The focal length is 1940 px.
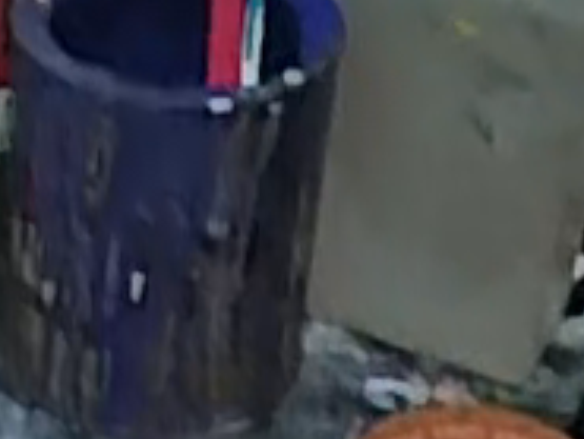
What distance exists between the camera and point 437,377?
0.696 m

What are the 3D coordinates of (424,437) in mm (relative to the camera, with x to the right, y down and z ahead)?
(41, 69, 628)

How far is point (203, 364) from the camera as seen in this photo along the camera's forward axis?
652 mm

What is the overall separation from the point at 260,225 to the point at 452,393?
0.111 m

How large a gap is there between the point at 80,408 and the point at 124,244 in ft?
0.234

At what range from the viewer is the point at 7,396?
0.671m

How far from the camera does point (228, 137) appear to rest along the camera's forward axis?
59.3 centimetres

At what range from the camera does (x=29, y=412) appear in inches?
26.32

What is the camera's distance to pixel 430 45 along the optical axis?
2.087 feet

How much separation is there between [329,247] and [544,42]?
0.101 meters

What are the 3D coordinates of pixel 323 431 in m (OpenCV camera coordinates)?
(0.010, 0.073, 0.679)

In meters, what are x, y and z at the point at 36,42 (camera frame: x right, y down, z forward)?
(-0.079, -0.055, 0.596)

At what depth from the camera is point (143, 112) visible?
58.3 cm

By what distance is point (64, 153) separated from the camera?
1.988 ft

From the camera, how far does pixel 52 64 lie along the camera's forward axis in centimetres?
59.4

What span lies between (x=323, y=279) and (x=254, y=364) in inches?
1.72
